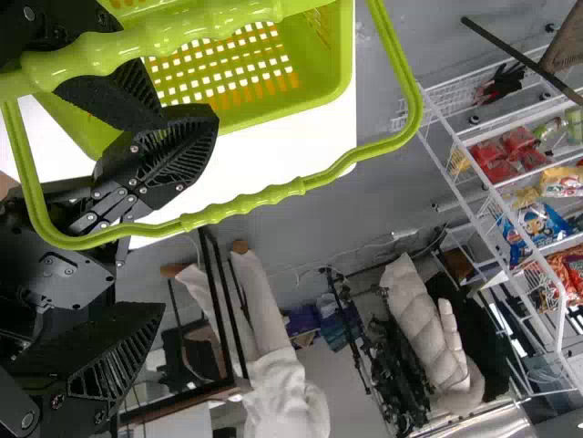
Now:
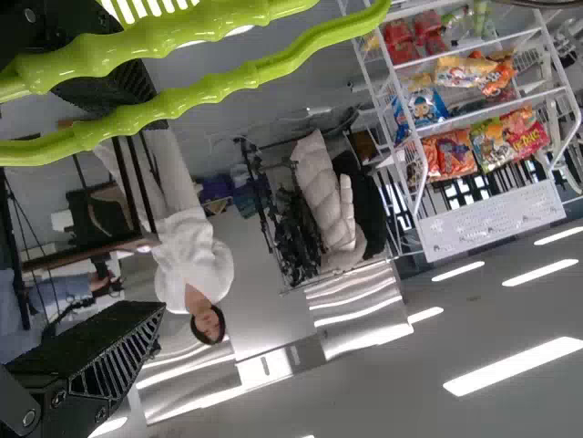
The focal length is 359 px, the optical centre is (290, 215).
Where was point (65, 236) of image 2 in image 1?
[156, 375]
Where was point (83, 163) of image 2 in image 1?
[179, 303]
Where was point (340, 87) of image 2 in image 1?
[424, 208]
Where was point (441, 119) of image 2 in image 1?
[561, 233]
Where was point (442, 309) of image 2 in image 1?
out of view
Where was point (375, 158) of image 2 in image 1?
[474, 277]
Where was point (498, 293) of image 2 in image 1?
out of view
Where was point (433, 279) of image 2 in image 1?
[579, 426]
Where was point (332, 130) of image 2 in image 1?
[419, 251]
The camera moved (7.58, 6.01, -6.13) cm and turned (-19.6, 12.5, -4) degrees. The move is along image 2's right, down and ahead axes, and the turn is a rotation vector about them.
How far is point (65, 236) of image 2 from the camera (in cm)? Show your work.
In image 1: (156, 375)
Lens distortion: small
With the camera's turn undone = (156, 375) rotated by (19.6, -12.5, 4) degrees = (66, 240)
Shift in y = 240 - 236 = 4 px, too small to triangulate
Depth by eye: about 455.3 cm
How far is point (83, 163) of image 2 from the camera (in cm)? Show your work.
In image 1: (179, 303)
Lens distortion: small
With the camera's turn undone = (179, 303) rotated by (19.6, -12.5, 4) degrees = (86, 169)
Shift in y = 169 - 163 = 6 px, too small to triangulate
Depth by eye: about 285.1 cm
